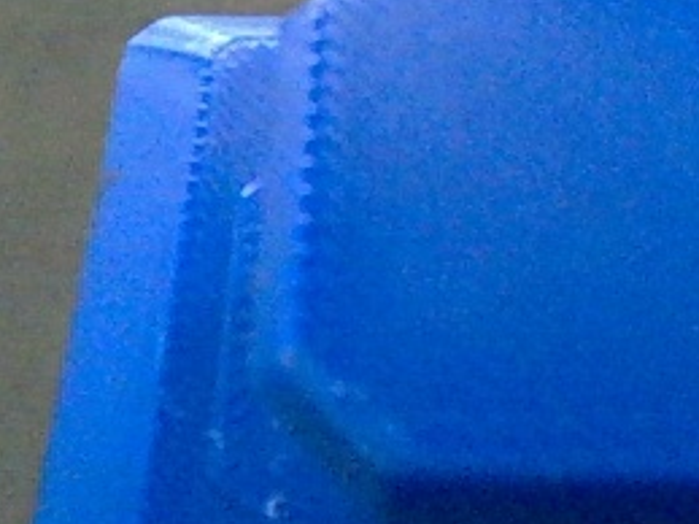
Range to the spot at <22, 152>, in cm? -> roughly 53.0 cm
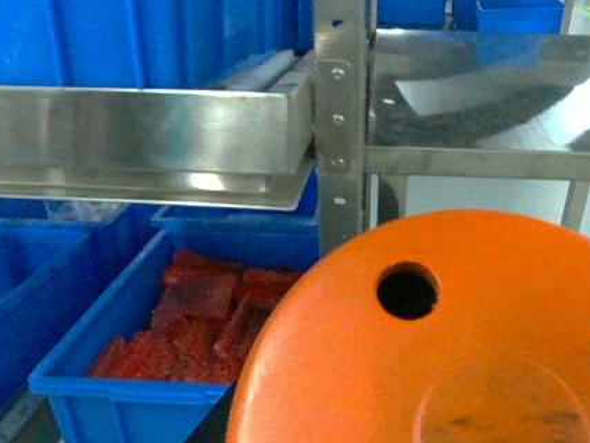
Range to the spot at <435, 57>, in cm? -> roughly 100.1 cm
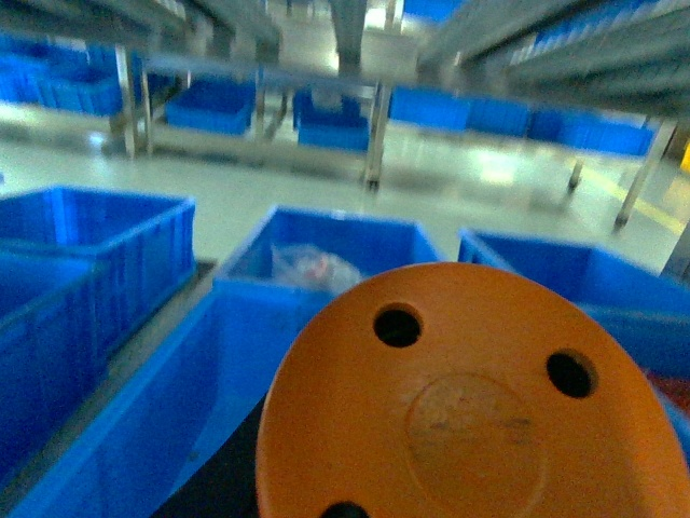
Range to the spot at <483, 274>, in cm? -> roughly 8.8 cm
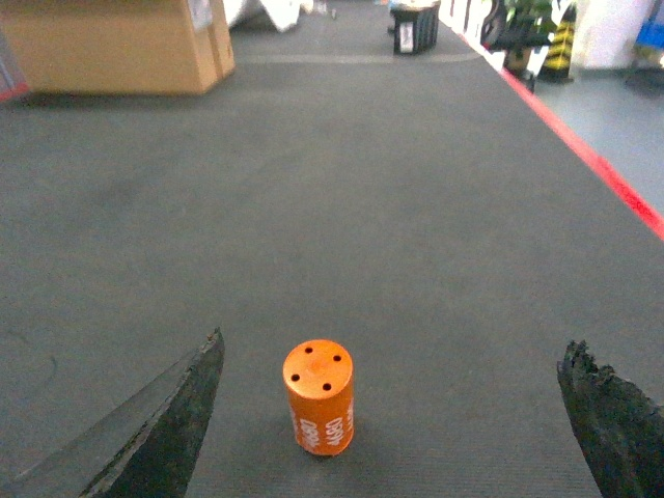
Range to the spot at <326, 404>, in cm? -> roughly 25.5 cm
